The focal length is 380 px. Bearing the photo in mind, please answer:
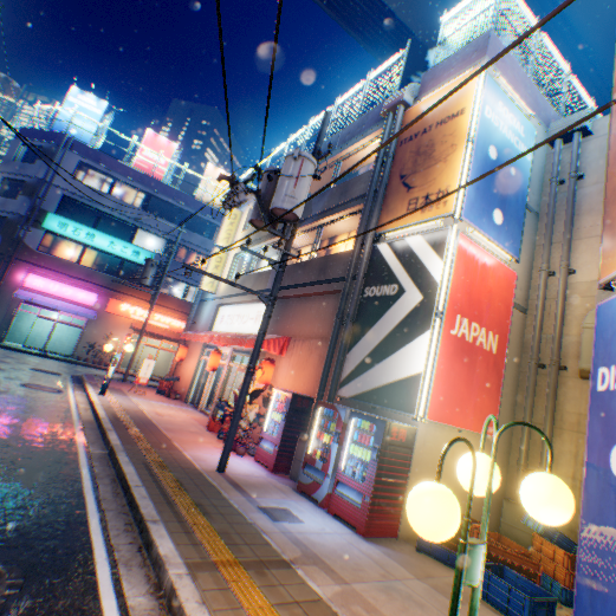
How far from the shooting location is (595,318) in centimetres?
519

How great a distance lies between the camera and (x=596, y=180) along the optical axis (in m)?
9.73

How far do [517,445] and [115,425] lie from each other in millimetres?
10647

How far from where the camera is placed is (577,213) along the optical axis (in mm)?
9885

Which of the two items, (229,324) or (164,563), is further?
(229,324)

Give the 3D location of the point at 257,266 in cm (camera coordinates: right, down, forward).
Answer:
(-279, -233, 2102)

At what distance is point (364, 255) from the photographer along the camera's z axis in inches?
419

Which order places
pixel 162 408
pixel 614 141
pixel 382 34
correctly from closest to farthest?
pixel 614 141 < pixel 162 408 < pixel 382 34

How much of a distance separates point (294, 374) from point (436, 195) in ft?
22.4

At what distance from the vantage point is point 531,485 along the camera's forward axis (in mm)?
2239

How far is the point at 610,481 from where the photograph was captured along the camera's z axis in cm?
421

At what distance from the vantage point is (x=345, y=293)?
426 inches

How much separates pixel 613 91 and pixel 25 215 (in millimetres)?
33128

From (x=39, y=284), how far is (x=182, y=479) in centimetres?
2706

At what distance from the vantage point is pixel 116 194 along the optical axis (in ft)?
103

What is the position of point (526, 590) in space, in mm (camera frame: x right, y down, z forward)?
(3271, 4206, 5688)

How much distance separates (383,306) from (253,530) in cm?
560

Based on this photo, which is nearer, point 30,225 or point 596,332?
point 596,332

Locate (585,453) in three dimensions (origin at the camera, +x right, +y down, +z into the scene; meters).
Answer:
(3.60, 1.88, 4.83)

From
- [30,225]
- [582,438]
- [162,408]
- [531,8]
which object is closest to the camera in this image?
[582,438]

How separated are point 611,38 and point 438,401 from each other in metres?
24.4

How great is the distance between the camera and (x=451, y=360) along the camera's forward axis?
829 cm

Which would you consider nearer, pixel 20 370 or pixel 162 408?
pixel 162 408
